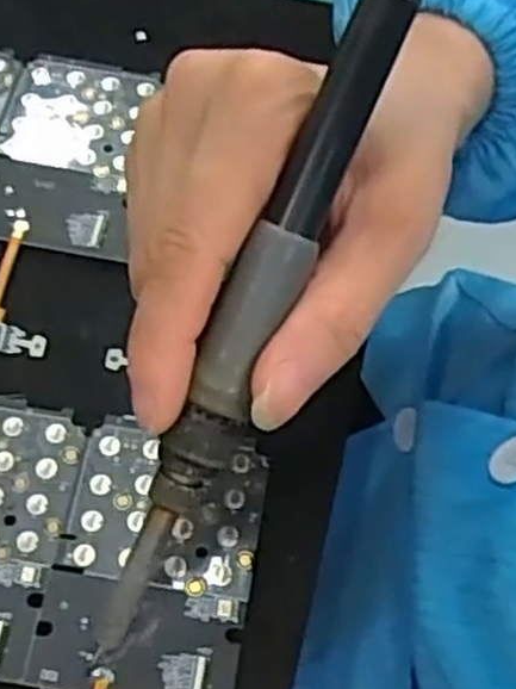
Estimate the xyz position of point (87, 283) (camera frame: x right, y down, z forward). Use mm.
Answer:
(-56, -20, 295)

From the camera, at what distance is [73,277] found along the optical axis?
0.296 m

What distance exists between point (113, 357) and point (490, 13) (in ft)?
0.497

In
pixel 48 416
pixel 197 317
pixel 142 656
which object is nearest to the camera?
pixel 197 317

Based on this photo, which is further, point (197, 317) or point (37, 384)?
point (37, 384)

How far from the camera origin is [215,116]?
208mm

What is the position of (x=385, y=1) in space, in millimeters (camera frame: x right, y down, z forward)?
(27, -72, 197)

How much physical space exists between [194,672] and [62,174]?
0.170 metres

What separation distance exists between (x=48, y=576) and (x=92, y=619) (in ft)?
0.057

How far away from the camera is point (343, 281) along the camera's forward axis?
0.210 metres

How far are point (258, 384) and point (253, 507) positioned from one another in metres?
0.068

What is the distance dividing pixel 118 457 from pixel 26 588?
4.5 centimetres

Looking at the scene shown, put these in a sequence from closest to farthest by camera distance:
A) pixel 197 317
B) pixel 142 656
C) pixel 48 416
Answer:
pixel 197 317 < pixel 142 656 < pixel 48 416

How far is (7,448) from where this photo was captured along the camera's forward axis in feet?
0.868

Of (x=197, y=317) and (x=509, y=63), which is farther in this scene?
(x=509, y=63)

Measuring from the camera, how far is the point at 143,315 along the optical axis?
0.206m

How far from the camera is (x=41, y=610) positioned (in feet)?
0.803

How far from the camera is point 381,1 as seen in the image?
0.647 ft

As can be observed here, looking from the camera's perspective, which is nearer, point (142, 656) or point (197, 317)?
point (197, 317)

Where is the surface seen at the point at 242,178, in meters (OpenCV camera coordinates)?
(-0.004, -0.037, 0.204)

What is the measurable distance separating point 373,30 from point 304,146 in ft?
0.092

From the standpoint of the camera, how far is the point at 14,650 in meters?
0.239

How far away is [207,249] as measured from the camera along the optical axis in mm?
202
